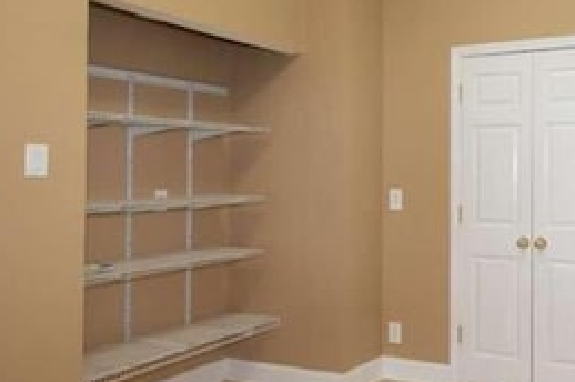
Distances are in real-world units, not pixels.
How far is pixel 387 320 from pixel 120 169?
5.94 feet

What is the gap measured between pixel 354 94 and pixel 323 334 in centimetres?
143

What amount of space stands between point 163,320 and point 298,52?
68.4 inches

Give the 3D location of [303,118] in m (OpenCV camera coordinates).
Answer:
(0.11, -0.44, 4.05)

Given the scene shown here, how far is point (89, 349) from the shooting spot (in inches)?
146

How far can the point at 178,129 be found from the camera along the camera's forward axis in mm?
3989

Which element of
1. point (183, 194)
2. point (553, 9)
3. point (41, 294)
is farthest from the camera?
point (183, 194)

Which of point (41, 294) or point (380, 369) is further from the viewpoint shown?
point (380, 369)

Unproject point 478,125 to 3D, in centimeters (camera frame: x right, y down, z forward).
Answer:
(114, -39, 377)

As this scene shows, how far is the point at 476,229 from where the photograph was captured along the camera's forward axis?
381 centimetres

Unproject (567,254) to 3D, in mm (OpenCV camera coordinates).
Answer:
(1563, 366, 3460)

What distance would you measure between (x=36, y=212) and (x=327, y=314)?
1.78m

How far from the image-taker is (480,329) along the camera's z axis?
3.82m

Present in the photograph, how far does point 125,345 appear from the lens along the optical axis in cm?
376

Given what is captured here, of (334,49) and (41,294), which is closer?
(41,294)

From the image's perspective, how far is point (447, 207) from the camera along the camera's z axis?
12.8 feet

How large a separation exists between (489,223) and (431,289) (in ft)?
1.88

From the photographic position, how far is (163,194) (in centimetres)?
404

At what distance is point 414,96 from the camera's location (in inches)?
159

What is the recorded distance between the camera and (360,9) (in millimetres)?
3984

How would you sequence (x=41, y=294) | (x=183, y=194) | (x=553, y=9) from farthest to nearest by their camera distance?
(x=183, y=194) > (x=553, y=9) > (x=41, y=294)

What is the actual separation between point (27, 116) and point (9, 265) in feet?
1.81

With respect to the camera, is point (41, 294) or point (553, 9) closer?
point (41, 294)
